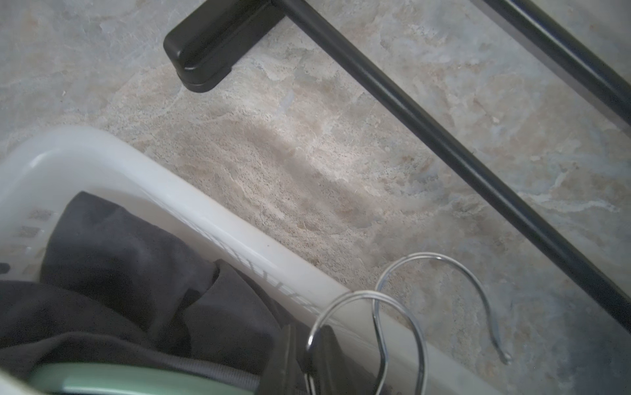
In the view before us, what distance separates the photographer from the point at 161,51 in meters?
0.24

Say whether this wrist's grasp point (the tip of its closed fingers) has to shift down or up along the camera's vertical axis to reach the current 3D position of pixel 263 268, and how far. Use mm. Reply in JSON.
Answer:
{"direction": "up", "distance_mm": 21}

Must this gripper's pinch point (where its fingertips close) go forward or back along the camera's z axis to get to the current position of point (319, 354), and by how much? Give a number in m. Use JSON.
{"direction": "back", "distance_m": 0.020}

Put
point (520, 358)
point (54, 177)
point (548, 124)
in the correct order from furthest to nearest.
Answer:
point (548, 124) → point (520, 358) → point (54, 177)

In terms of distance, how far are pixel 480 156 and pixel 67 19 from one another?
0.46 m

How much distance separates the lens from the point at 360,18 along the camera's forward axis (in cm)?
24.8

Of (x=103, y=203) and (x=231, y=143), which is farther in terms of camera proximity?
(x=231, y=143)

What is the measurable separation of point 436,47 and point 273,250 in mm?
278

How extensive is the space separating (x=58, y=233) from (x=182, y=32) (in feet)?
0.57

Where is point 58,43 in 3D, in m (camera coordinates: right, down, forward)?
(-0.262, -0.165, 0.235)

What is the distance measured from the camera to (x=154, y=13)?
0.798 feet

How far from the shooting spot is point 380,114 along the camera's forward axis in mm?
231

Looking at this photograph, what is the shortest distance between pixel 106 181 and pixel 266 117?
0.474 ft

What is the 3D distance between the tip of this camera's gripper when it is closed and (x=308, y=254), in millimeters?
115

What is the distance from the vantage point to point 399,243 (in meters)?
0.21

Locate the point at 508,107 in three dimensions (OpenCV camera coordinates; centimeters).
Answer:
(21.7, -10.2, 23.7)

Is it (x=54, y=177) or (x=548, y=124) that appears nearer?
(x=54, y=177)

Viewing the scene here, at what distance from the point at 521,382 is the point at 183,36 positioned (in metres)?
0.42

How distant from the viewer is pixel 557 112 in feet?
0.78

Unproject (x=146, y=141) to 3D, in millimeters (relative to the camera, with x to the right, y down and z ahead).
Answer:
(-161, -64, 223)

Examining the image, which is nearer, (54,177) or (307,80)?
(54,177)

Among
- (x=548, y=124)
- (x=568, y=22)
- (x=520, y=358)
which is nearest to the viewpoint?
(x=520, y=358)

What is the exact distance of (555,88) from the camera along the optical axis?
9.50 inches

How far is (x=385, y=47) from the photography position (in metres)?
0.24

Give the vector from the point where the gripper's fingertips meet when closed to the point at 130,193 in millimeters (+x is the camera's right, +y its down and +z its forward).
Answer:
(-103, -60, 34)

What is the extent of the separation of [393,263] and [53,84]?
383 millimetres

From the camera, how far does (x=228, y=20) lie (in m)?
0.20
